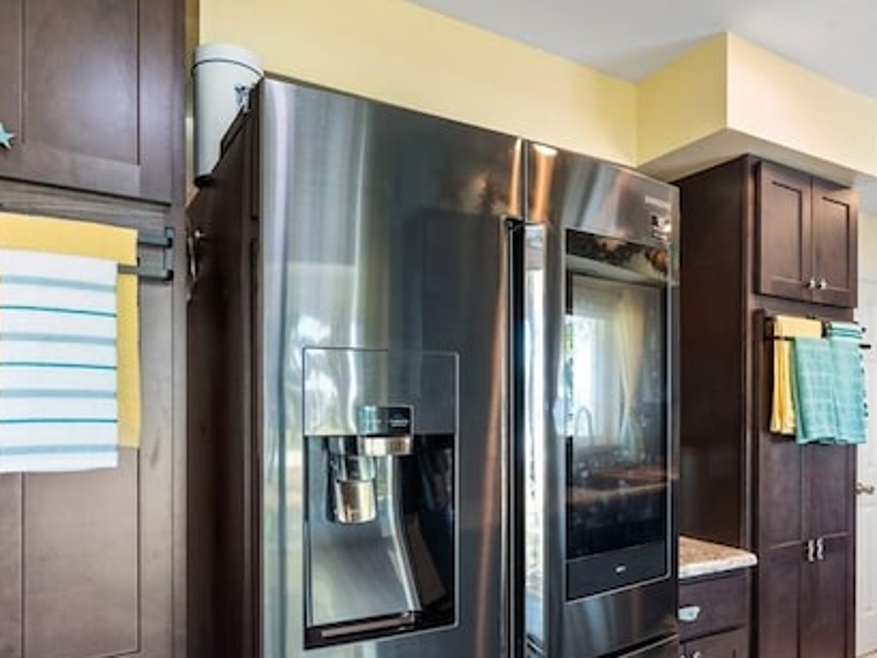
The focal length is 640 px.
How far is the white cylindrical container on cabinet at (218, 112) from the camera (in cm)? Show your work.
Edge pixels: (209, 43), (209, 177)
Physical size ~ 30.7 cm
Size in the image = 177 - 43 = 134 px
Depth = focal length * physical size / size in the image = 640 * 30.7 / 134 = 146.6 cm
